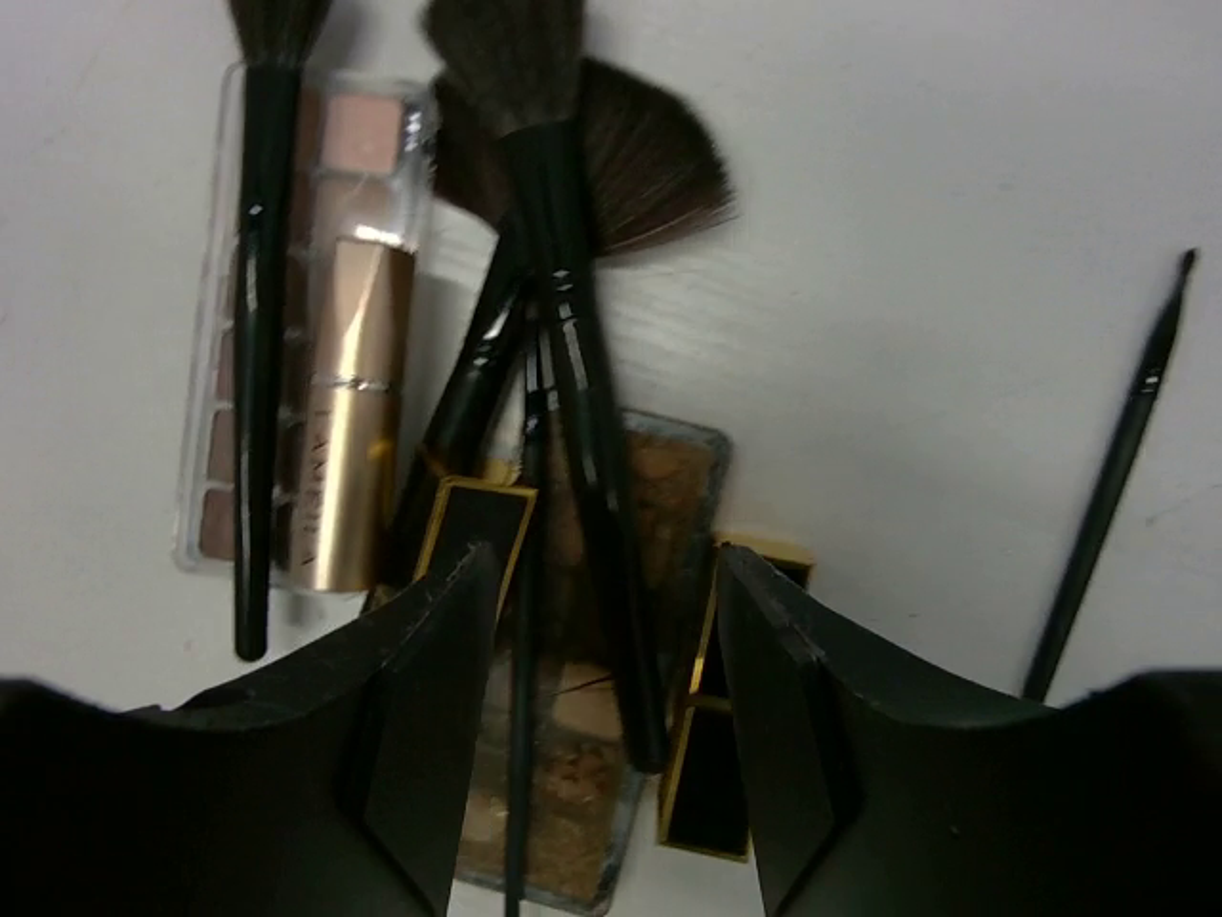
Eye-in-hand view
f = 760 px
Does the rose-gold tube at pixel (346, 478) fall inside the left half of the frame?
yes

If a scanner read this picture from top to bottom, which of the rose-gold tube at pixel (346, 478) or the palette at pixel (363, 176) would get scanned first?
the palette

Suppose the wrist-camera picture is spun 180 degrees. Of the rose-gold tube at pixel (346, 478) or the palette at pixel (363, 176), which ends up closer to the image's bottom?
the palette

